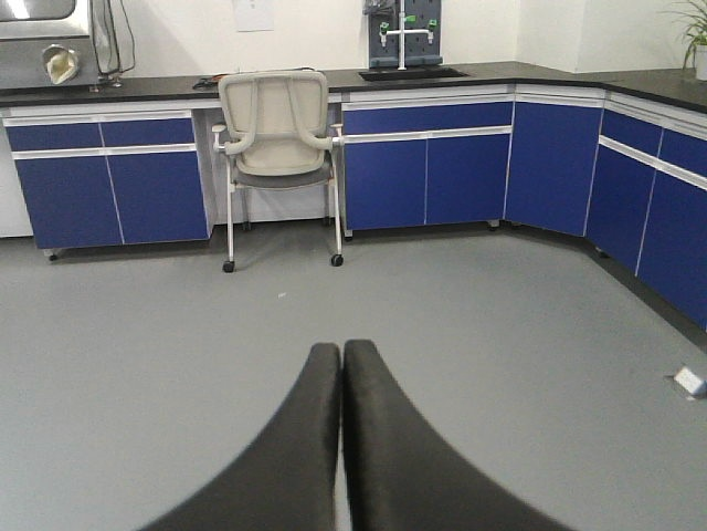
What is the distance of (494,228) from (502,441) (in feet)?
5.037

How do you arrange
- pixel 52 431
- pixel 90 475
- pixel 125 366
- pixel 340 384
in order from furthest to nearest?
pixel 125 366 > pixel 52 431 > pixel 90 475 > pixel 340 384

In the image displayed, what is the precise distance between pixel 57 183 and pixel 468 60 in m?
2.194

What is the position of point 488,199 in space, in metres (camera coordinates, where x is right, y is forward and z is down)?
(0.728, 2.633, -0.204)

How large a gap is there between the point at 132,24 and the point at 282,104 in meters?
1.198

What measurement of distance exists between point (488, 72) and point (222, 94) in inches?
50.96

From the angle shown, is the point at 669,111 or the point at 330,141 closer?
the point at 669,111

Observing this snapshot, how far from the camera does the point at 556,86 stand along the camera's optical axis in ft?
7.571

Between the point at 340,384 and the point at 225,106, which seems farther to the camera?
the point at 225,106

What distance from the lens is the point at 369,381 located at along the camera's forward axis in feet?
0.316

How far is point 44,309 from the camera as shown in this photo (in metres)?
2.145

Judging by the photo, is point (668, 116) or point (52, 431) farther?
point (668, 116)

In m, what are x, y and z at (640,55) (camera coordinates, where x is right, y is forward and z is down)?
(1.352, 2.453, -0.832)

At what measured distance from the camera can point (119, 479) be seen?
1.318m

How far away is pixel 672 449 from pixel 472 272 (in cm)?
106.2

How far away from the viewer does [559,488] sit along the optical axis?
1253 mm

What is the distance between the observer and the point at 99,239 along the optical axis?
8.294ft

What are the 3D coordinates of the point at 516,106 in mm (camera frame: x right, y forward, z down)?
(799, 2451, -605)

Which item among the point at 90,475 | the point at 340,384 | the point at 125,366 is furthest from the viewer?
the point at 125,366

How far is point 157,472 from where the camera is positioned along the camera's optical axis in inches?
52.43

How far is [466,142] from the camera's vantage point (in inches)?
98.76

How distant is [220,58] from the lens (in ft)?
9.592

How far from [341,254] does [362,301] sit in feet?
1.524
